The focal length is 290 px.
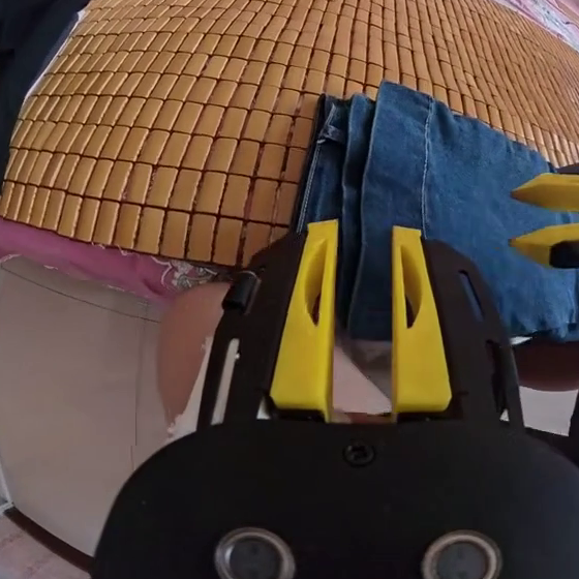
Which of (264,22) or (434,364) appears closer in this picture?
(434,364)

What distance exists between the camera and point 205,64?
27.1 centimetres

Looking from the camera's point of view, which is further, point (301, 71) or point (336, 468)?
point (301, 71)

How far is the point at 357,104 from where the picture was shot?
22.5cm

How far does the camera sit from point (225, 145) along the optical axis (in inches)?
10.01

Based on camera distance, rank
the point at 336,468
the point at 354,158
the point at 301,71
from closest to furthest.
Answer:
the point at 336,468 → the point at 354,158 → the point at 301,71

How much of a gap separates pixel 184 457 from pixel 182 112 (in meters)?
0.304

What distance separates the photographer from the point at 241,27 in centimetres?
28.1

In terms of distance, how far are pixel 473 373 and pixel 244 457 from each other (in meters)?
0.056

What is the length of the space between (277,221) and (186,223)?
79 millimetres

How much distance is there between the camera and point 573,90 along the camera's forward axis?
1.084 ft

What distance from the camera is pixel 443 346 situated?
0.069 m

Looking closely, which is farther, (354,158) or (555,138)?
(555,138)

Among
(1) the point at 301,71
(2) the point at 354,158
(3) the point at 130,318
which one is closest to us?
(2) the point at 354,158

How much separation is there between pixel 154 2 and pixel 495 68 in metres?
0.606

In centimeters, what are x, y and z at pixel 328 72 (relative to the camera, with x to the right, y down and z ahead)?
(3.3, -24.9, 27.6)

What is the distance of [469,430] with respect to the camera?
0.049 m

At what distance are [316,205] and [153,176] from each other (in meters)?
0.157

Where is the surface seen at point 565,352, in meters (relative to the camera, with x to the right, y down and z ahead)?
(0.495, 0.154, 0.382)

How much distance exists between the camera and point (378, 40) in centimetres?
29.7

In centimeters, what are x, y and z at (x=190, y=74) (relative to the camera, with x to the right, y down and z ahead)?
(-12.8, -22.8, 26.8)

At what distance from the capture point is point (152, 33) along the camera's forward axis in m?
0.277

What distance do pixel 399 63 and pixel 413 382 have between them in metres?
0.409
